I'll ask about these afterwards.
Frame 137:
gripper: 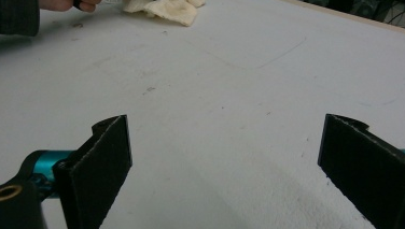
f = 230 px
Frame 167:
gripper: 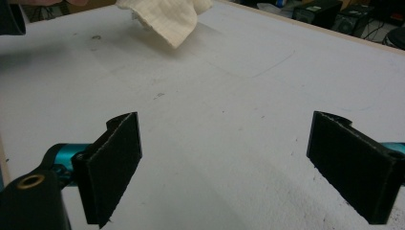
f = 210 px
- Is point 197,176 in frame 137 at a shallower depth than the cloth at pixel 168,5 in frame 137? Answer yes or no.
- yes
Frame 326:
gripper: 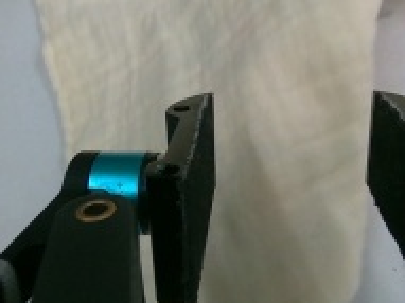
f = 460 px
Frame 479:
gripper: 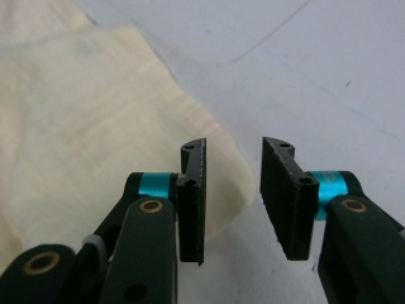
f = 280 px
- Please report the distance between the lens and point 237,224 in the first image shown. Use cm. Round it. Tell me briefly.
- I'd estimate 15 centimeters.
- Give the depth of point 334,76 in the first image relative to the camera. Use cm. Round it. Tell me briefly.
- Roughly 27 centimeters.
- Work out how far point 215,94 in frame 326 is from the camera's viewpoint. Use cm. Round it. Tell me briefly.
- That's 16 centimeters.
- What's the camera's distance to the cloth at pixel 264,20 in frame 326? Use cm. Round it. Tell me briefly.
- The cloth at pixel 264,20 in frame 326 sits about 17 centimeters away.
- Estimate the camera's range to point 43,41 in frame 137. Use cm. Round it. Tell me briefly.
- 35 centimeters or so.
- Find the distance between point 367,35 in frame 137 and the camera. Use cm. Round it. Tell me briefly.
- About 34 centimeters.
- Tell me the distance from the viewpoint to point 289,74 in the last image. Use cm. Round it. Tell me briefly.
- 15 centimeters or so.
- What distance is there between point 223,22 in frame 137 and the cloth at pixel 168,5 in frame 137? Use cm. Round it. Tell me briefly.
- The distance is about 10 centimeters.
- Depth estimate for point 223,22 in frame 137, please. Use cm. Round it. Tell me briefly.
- Somewhere near 39 centimeters.
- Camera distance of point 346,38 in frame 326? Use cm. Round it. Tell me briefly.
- That's 15 centimeters.
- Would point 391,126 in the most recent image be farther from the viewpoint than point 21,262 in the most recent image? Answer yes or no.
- yes
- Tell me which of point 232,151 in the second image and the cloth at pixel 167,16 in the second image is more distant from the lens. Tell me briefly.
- It would be the cloth at pixel 167,16 in the second image.
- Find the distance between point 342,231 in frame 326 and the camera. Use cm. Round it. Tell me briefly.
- Approximately 13 centimeters.
